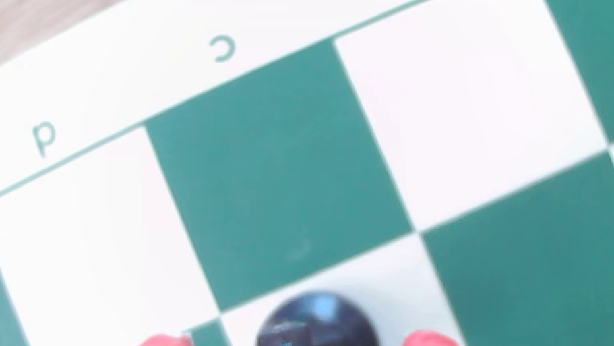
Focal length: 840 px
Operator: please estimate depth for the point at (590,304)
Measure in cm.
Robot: 13.9 centimeters.
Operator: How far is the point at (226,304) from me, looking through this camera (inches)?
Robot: 5.8 inches.
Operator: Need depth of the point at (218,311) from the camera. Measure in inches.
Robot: 5.8 inches.
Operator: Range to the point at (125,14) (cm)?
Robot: 15.2 centimeters.
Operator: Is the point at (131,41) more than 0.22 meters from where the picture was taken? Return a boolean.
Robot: False
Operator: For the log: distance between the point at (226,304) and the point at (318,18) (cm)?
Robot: 5.4 centimeters.
